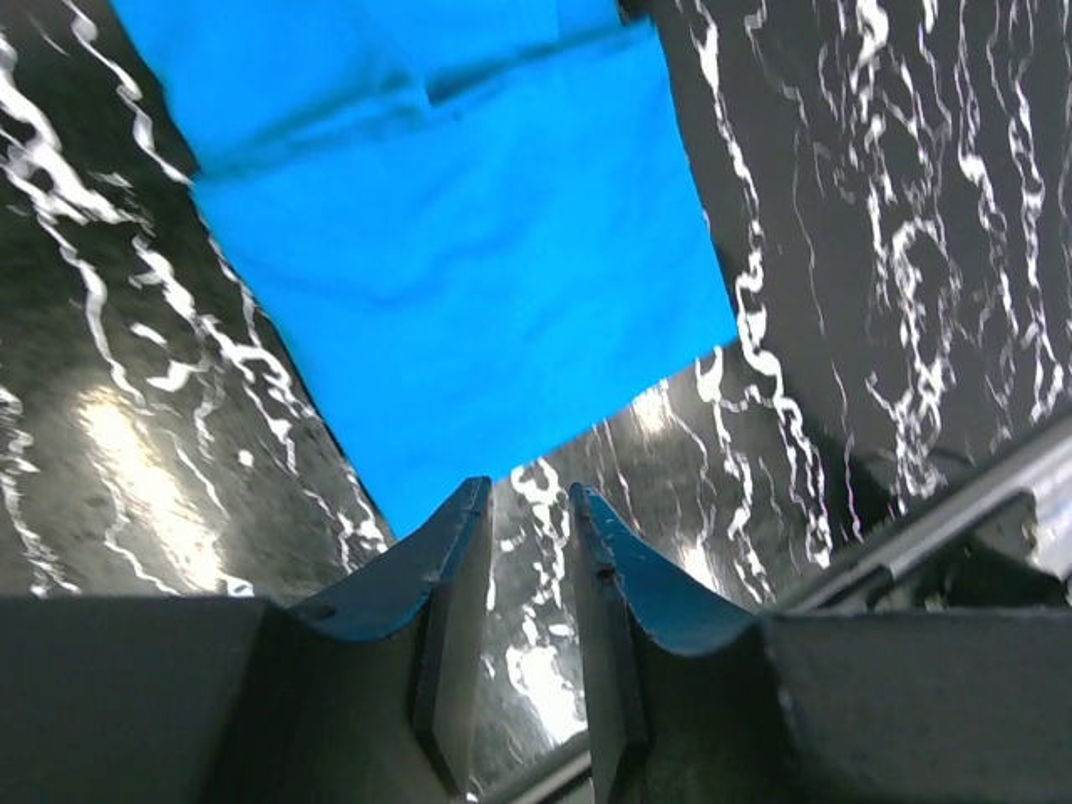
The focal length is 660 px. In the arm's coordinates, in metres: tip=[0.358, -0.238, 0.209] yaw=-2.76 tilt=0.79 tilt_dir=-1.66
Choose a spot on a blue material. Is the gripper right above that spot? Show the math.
Blue material: pixel (444, 185)
Where the gripper would land: (375, 384)
Offset right in the image ~ 0.032 m
Offset up in the image ~ 0.092 m
Image right, in the arm's axes = (cos(yaw), sin(yaw)) = (cos(-2.76), sin(-2.76)) = (-0.928, -0.372)
Image up, in the arm's axes = (-sin(yaw), cos(yaw)) = (0.372, -0.928)
Move = offset right * image right + offset up * image up = 0.032 * (-0.928, -0.372) + 0.092 * (0.372, -0.928) = (0.005, -0.097) m
Target = tip + move = (0.358, -0.238) + (0.005, -0.097) = (0.363, -0.335) m
Length of the move = sqrt(0.005**2 + (-0.097)**2) = 0.097 m
Lined up (within 0.02 m)? 0.097 >= 0.02, so no
